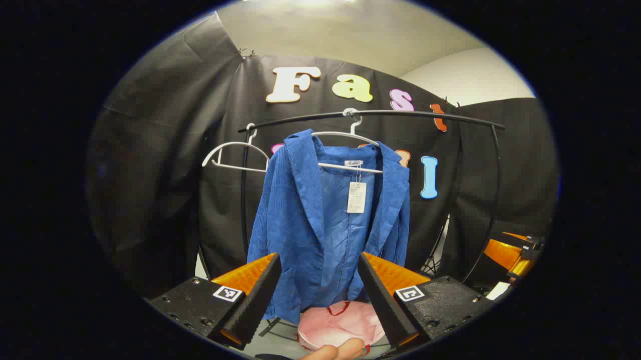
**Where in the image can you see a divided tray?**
no divided tray in view

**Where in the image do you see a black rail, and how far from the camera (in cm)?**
(400,114), 34 centimeters

